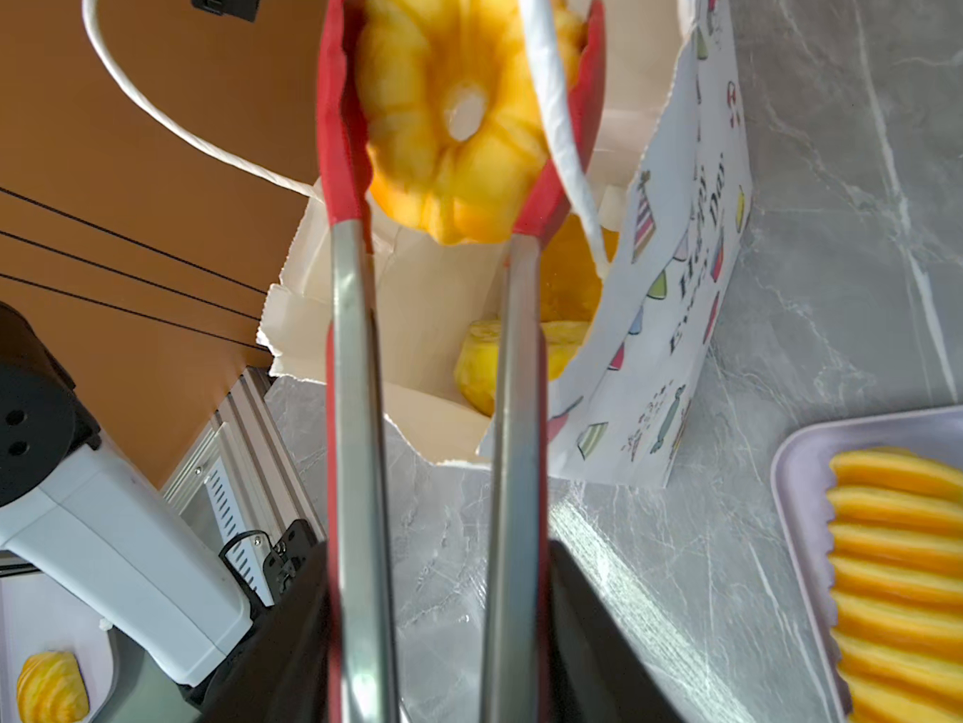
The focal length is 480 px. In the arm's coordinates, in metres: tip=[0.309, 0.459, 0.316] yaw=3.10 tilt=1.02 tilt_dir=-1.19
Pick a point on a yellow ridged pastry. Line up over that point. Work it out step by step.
Yellow ridged pastry: at (438, 53)
Where the gripper would land: (444, 566)
Error right in the picture ≈ 0.012 m
Error up in the picture ≈ 0.104 m
Picture right, in the arm's axes = (cos(yaw), sin(yaw)) = (cos(3.10), sin(3.10)) = (-0.999, 0.042)
Picture up, in the arm's axes = (-sin(yaw), cos(yaw)) = (-0.042, -0.999)
Move = error right × picture right + error up × picture up = 0.012 × (-0.999, 0.042) + 0.104 × (-0.042, -0.999) = (-0.016, -0.103) m
Target = tip + move = (0.309, 0.459) + (-0.016, -0.103) = (0.293, 0.356) m
Length of the move = √((-0.016)² + (-0.103)²) = 0.104 m
Lined up before the move (within 0.02 m)? 0.104 ≥ 0.02, so no
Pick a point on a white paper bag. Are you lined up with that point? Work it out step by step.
White paper bag: at (672, 166)
Where the gripper would land: (444, 566)
Error right in the picture ≈ 0.051 m
Error up in the picture ≈ 0.104 m
Picture right, in the arm's axes = (cos(yaw), sin(yaw)) = (cos(3.10), sin(3.10)) = (-0.999, 0.042)
Picture up, in the arm's axes = (-sin(yaw), cos(yaw)) = (-0.042, -0.999)
Move = error right × picture right + error up × picture up = 0.051 × (-0.999, 0.042) + 0.104 × (-0.042, -0.999) = (-0.055, -0.102) m
Target = tip + move = (0.309, 0.459) + (-0.055, -0.102) = (0.254, 0.357) m
Length of the move = √((-0.055)² + (-0.102)²) = 0.116 m
Lined up (within 0.02 m)? 0.116 ≥ 0.02, so no
